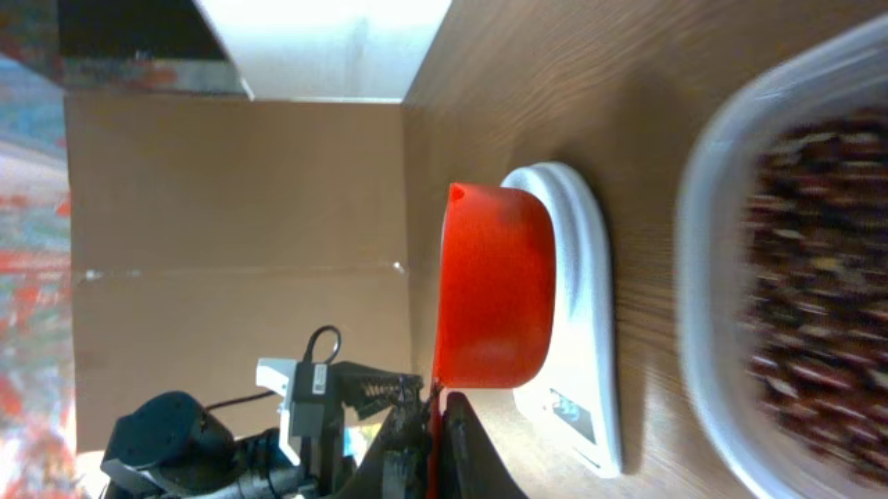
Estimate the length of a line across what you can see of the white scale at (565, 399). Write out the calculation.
Actual size ≈ 21.6 cm
Edge pixels: (552, 162), (569, 447)
Apparent size = √((569 − 552)² + (447 − 162)²) = 286 px
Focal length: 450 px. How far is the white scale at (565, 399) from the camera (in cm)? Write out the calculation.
Distance = focal length × actual size ÷ apparent size = 450 × 21.6 ÷ 286 = 34.0 cm
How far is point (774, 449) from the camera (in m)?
0.126
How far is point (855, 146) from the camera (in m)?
0.108
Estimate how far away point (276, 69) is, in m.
0.939
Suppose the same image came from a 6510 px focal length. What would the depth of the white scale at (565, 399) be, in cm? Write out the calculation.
Distance = focal length × actual size ÷ apparent size = 6510 × 21.6 ÷ 286 = 491.7 cm
